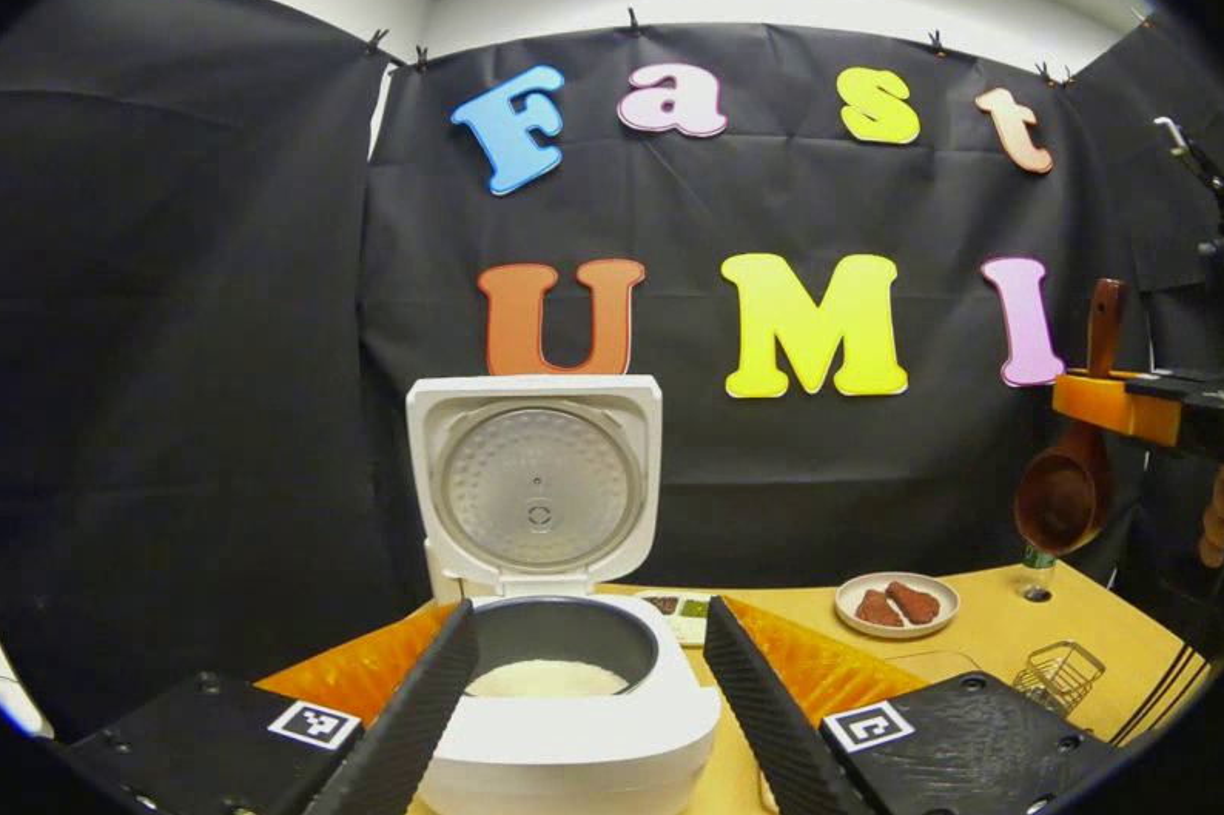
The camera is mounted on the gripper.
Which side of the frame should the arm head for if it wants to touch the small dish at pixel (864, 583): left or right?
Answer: Right
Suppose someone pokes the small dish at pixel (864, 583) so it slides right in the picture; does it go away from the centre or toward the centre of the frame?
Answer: Away from the centre
